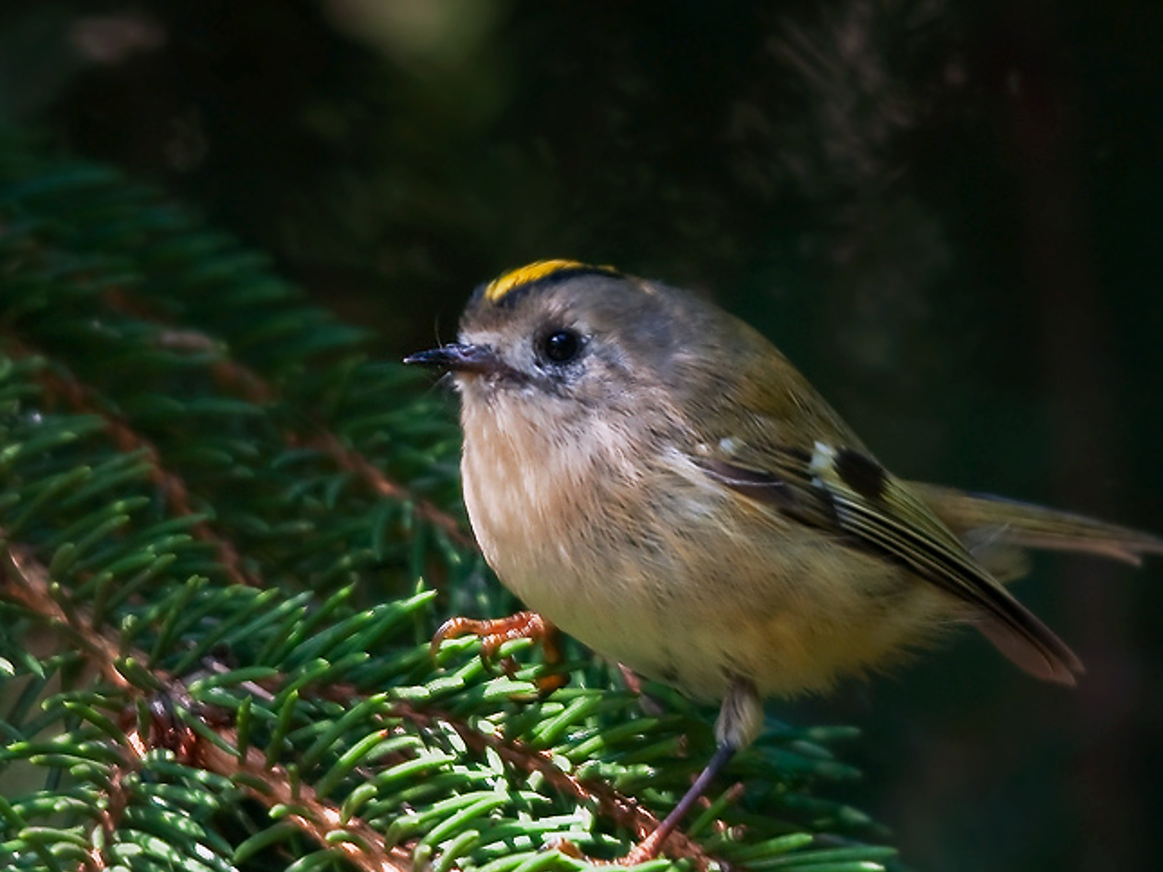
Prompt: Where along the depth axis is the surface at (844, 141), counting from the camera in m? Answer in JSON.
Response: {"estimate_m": 0.247}

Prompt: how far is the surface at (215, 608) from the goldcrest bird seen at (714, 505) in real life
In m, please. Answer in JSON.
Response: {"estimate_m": 0.053}

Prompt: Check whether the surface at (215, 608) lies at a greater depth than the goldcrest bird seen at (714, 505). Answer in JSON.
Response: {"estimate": false}

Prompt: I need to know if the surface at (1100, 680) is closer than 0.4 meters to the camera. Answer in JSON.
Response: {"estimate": true}

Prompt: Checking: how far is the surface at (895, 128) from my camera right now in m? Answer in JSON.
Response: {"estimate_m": 0.245}

